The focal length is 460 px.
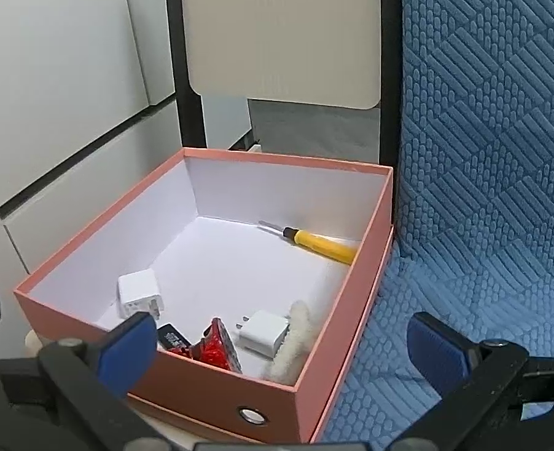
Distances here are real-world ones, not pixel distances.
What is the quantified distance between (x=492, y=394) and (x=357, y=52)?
1.567 feet

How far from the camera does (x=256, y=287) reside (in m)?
0.569

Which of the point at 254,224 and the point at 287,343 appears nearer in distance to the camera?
the point at 287,343

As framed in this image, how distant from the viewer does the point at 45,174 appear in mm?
631

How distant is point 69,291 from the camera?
1.539 ft

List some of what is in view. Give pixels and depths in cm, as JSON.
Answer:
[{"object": "open pink box", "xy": [208, 392], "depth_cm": 30.7}, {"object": "yellow screwdriver", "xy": [322, 246], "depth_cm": 58.6}, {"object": "blue textured cover", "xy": [534, 75], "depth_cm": 40.3}, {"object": "white charger", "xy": [139, 295], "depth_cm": 52.6}]

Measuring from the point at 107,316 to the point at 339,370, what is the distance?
294mm

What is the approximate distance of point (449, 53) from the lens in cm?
43.0

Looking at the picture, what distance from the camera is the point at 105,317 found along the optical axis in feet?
1.721

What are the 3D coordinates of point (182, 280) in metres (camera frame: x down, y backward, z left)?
(0.072, -0.594, 0.125)

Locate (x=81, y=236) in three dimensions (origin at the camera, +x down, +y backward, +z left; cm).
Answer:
(1.3, -48.2, 21.8)

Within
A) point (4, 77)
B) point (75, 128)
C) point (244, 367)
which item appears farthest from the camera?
point (75, 128)

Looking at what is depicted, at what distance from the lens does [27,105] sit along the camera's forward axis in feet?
1.882

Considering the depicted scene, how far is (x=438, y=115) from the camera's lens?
1.532 feet

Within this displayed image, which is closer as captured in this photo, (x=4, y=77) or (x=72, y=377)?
(x=72, y=377)

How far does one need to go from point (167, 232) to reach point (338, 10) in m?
0.380

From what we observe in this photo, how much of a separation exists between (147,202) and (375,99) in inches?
12.51

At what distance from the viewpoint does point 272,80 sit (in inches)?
22.26
